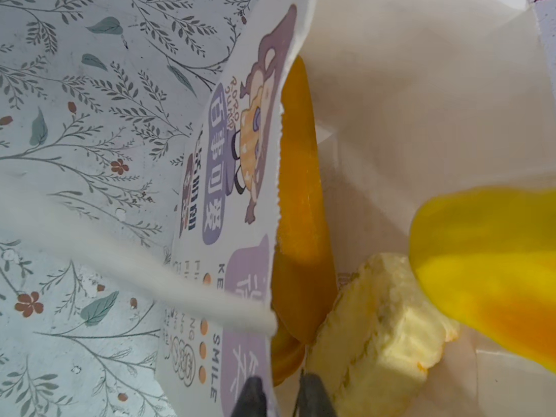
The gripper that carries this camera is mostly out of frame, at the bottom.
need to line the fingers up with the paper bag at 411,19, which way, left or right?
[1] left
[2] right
2
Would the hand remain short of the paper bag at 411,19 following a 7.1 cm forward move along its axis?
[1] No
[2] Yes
2
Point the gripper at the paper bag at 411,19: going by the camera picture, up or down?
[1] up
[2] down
1
